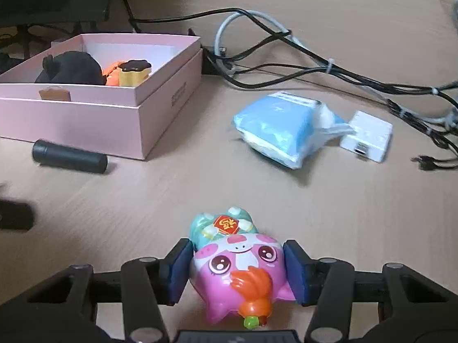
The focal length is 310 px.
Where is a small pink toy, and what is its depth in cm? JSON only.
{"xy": [238, 273], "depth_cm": 11.0}
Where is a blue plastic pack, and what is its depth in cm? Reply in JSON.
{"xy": [283, 125], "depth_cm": 24.8}
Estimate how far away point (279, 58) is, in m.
0.437
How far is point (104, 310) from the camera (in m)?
0.147
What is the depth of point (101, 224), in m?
0.198
